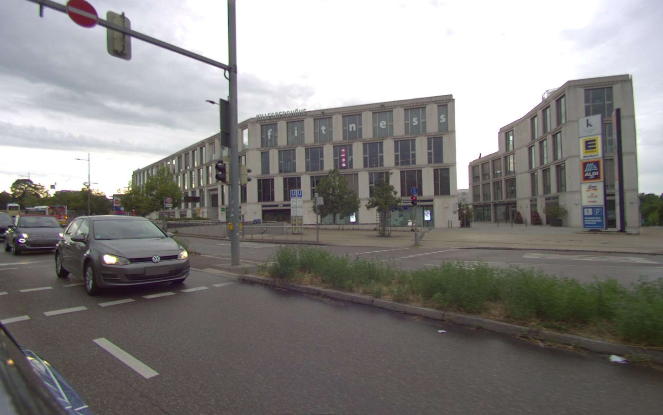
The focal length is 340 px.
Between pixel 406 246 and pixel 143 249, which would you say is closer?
pixel 143 249

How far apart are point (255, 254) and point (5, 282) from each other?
8.36 m

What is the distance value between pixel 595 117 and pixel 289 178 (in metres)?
35.1

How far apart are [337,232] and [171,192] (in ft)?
56.5

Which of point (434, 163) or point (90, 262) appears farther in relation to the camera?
point (434, 163)

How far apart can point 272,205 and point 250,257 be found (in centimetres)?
3722

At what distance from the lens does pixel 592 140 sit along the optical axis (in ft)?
94.9

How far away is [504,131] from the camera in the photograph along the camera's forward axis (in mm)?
59671

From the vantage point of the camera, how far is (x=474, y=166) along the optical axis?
71518 millimetres

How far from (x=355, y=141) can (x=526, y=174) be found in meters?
27.7

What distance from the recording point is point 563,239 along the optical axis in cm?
2220

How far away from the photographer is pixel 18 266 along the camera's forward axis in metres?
9.89

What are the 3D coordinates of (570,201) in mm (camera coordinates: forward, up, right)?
(39425, 584, 28011)

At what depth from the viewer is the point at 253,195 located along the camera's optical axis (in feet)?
168

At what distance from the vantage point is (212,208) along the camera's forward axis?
6500 centimetres

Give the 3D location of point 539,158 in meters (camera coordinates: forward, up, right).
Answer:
(48.31, 6.52, 29.91)

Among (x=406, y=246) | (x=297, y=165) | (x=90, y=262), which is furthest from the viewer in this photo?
(x=297, y=165)

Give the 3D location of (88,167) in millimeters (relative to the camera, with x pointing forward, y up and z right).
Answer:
(50195, 5543, -34654)

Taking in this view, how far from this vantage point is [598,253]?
47.6 ft

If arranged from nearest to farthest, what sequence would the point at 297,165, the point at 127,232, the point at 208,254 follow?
the point at 127,232 < the point at 208,254 < the point at 297,165

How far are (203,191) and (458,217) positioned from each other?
1799 inches

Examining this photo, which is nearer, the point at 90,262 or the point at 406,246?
the point at 90,262

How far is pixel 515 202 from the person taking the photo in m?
57.6
